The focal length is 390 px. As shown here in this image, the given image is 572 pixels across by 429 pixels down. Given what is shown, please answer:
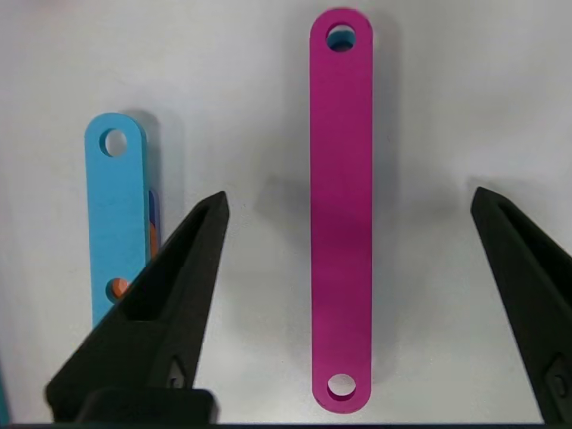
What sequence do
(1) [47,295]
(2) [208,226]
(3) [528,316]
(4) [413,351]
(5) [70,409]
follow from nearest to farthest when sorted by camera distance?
1. (5) [70,409]
2. (3) [528,316]
3. (2) [208,226]
4. (4) [413,351]
5. (1) [47,295]

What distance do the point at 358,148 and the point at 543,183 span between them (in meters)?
0.064

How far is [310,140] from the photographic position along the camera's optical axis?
12.3 centimetres

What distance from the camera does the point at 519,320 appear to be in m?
0.091

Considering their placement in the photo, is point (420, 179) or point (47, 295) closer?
point (420, 179)

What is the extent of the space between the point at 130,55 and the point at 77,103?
2.6 centimetres

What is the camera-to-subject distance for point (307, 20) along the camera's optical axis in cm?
13.3

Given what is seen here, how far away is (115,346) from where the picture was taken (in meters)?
0.076

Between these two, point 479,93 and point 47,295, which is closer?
point 479,93

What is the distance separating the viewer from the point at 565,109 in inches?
4.73

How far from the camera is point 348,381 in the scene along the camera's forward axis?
136 millimetres

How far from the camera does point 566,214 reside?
4.79 inches

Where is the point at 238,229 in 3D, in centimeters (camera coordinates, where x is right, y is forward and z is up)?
(-1.6, 14.0, -0.5)

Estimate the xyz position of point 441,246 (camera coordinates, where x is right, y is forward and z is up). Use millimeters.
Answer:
(53, 129, -11)

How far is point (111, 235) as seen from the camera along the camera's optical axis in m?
0.136

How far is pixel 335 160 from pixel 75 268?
0.105 m

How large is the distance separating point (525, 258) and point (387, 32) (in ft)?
0.281

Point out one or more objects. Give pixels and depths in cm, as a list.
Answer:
- flat pink strip [341, 208]: 12.2 cm
